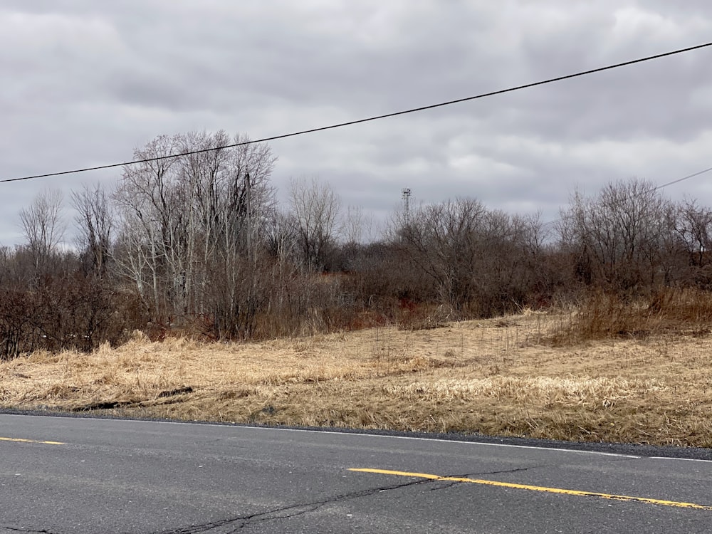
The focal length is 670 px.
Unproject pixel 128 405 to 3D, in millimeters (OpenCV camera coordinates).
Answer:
(-4950, 3014, 14633)

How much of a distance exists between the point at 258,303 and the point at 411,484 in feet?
83.2

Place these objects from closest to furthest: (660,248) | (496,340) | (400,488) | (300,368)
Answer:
(400,488), (300,368), (496,340), (660,248)

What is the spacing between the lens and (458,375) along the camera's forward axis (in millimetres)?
15891

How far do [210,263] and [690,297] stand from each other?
21524 millimetres

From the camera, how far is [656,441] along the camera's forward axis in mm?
9344

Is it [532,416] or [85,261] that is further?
[85,261]

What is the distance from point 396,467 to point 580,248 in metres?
37.6

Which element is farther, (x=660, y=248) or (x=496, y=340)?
(x=660, y=248)

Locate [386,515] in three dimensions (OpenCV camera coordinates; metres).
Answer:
(0.25, 2.04, 5.54)

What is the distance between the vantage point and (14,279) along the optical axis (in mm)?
46000

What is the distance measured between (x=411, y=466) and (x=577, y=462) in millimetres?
1903

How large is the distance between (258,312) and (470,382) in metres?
18.7

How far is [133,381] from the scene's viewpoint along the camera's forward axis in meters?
16.6

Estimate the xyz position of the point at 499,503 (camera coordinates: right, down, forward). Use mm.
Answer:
(1246, 2056, 5840)

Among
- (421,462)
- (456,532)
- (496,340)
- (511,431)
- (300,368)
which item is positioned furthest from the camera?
(496,340)

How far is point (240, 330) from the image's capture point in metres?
30.6

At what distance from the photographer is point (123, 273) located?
5059 cm

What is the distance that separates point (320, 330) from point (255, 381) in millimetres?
14678

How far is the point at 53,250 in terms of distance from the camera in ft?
230

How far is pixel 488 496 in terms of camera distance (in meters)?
6.09

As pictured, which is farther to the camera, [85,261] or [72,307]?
[85,261]

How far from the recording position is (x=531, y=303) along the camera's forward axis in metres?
38.2
